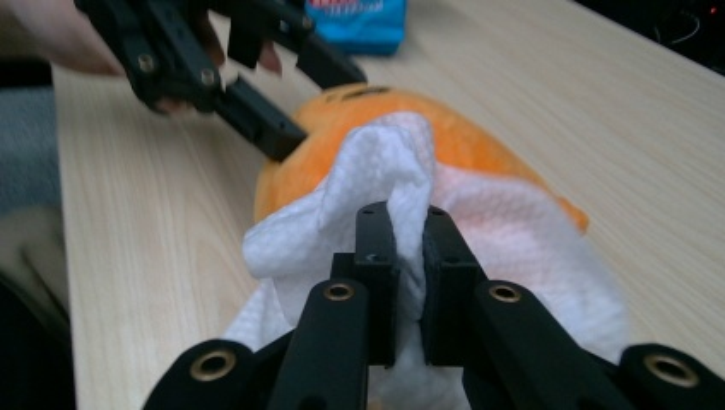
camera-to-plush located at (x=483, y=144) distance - 139 millimeters.
